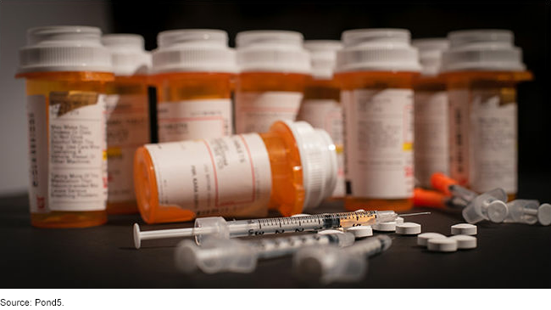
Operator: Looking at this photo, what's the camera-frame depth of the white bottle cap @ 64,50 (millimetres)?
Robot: That's 390mm.
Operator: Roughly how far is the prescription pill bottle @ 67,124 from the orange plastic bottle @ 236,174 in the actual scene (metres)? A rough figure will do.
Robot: I'd say 0.07m.
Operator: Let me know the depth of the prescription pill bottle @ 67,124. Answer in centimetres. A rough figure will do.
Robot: That's 39cm.
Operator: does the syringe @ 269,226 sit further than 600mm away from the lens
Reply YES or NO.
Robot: NO
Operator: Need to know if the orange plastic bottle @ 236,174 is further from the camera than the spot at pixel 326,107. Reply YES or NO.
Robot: NO
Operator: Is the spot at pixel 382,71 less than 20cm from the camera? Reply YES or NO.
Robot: NO
